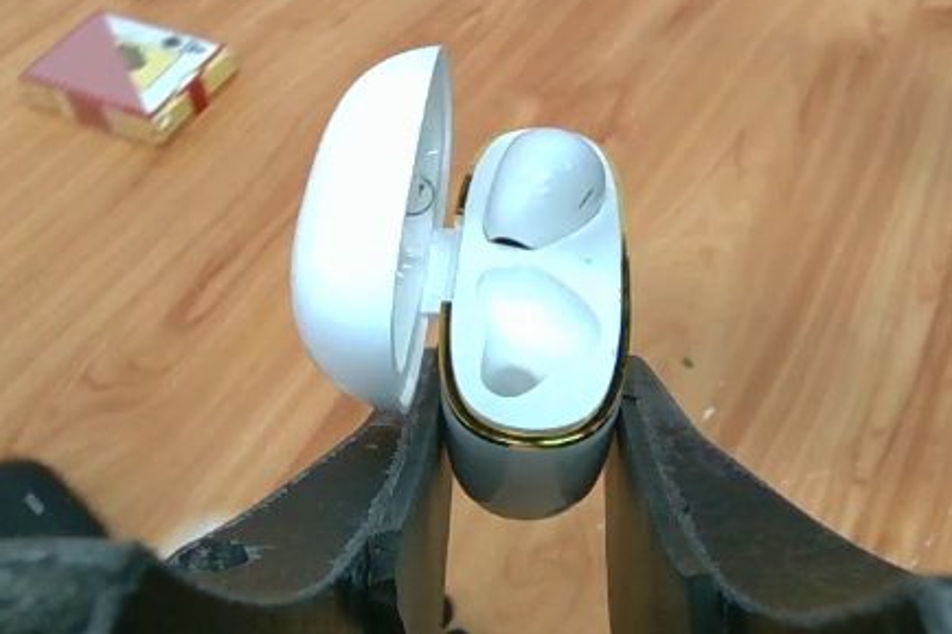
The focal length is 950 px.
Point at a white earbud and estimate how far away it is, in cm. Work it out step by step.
Pixel: (549, 174)
Endpoints: (494, 178), (601, 204)
Apparent size = √((601 − 494)² + (204 − 178)²) = 110 px
True size ≈ 1.4 cm
Depth = focal length × true size / apparent size = 950 × 1.4 / 110 = 12.1 cm
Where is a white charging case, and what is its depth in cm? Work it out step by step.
Pixel: (503, 262)
Endpoints: (310, 182), (623, 377)
Apparent size = √((623 − 310)² + (377 − 182)²) = 369 px
True size ≈ 4.2 cm
Depth = focal length × true size / apparent size = 950 × 4.2 / 369 = 10.8 cm
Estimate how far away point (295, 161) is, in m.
0.482
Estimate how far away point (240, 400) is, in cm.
39.2
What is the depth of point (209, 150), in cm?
48.8
